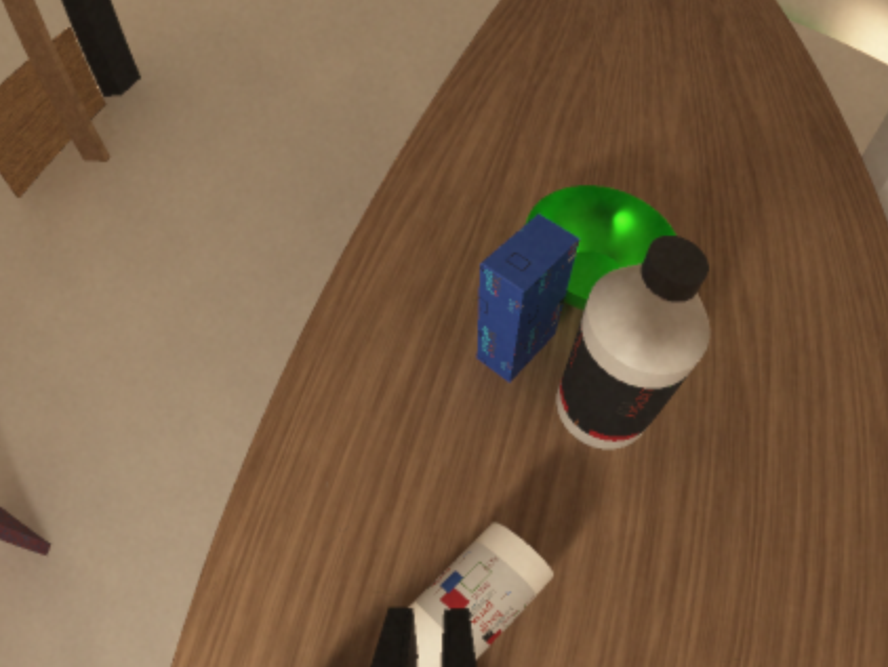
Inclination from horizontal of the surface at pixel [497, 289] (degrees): 89 deg
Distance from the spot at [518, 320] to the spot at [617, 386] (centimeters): 6.8 cm
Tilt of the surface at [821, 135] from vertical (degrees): 90 deg
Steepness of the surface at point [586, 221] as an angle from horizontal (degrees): 50 deg
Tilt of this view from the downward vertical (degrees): 33 deg
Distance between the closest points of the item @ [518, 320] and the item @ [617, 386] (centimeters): 2.6 cm
